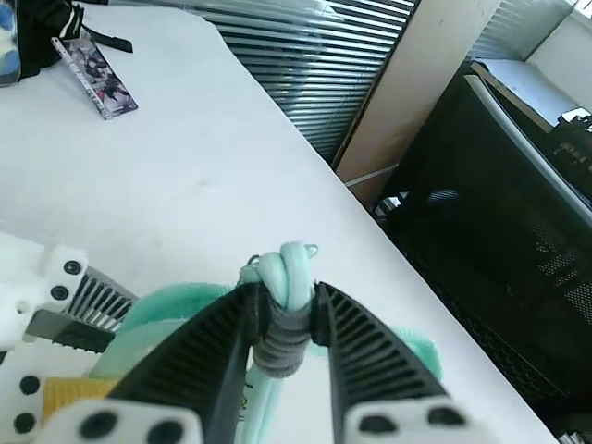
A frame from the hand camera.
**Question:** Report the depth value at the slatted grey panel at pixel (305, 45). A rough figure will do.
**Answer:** around 101 centimeters

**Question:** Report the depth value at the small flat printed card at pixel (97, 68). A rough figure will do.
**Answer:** around 49 centimeters

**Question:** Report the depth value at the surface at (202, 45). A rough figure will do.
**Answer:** around 67 centimeters

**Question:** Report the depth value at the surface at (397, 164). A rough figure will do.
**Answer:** around 162 centimeters

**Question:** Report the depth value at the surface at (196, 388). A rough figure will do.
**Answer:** around 9 centimeters

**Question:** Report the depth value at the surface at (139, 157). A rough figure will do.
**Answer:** around 46 centimeters

